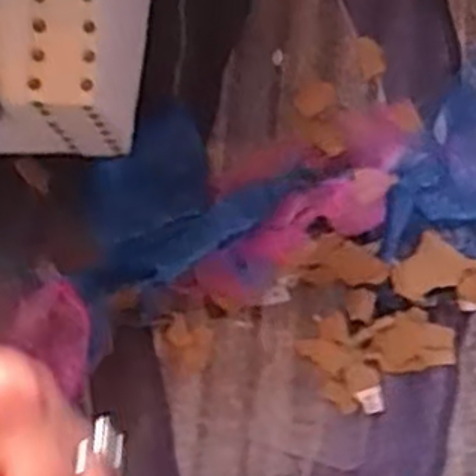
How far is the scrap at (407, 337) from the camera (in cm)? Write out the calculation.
Opposite edges: (369, 343), (455, 343)
Real size ~ 12.1 cm
Size in the image = 455 - 369 = 86 px
Focal length ~ 900 px
Distance = focal length * real size / size in the image = 900 * 12.1 / 86 = 126.6 cm
